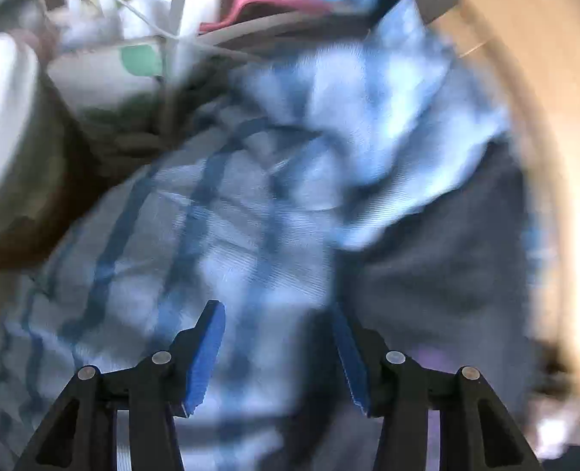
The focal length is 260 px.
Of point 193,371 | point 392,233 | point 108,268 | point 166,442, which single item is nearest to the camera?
point 166,442

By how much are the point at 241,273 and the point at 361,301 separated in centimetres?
7.1

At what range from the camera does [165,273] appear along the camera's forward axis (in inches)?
4.27

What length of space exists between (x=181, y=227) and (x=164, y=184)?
0.030 m

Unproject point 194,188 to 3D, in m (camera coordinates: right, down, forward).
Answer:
(-0.049, -0.024, 0.132)

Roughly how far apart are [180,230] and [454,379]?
0.413ft

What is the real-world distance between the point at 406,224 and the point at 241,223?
0.362ft

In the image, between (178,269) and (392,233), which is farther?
(392,233)

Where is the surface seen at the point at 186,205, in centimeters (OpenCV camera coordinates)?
(-5.1, -1.5, 12.6)

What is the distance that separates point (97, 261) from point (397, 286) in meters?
0.168

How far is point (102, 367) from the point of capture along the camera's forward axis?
0.084m

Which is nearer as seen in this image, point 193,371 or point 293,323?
point 193,371

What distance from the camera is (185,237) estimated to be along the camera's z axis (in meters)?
0.118

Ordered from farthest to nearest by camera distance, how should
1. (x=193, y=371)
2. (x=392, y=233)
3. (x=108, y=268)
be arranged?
1. (x=392, y=233)
2. (x=108, y=268)
3. (x=193, y=371)

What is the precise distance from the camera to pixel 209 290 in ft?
0.372

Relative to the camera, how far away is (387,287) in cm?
15.6

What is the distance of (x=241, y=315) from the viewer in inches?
4.59

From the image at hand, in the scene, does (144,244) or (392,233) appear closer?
(144,244)

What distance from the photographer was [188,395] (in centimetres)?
6.1

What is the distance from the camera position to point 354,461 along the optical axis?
108 millimetres

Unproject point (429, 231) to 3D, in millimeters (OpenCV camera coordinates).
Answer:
(99, -3, 173)

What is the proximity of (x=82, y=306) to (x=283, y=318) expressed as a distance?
97 millimetres

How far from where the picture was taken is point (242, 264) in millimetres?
123
